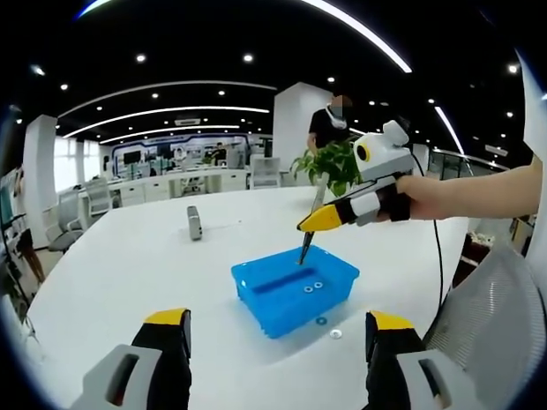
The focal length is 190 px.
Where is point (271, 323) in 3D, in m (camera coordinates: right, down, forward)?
(-0.004, 0.131, 0.178)

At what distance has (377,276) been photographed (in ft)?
1.027

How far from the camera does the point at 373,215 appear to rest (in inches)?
7.93

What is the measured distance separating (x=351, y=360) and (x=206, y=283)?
26.6 centimetres

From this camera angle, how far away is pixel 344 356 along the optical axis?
0.510 ft

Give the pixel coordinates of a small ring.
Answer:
(321, 320)

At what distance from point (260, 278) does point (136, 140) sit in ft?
19.555

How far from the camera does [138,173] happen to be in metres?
4.174

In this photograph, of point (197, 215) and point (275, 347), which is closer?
point (275, 347)

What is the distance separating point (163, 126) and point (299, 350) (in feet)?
18.997

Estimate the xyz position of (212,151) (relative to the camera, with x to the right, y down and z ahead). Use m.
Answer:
(-1.689, -1.507, 4.824)

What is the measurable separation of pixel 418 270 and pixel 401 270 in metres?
0.051

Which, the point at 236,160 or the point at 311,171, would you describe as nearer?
the point at 311,171

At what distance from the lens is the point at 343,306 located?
245mm

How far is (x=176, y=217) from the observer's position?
0.659m

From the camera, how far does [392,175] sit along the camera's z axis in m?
0.196

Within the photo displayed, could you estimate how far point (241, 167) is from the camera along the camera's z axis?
3.366 m

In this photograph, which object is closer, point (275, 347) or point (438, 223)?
point (275, 347)
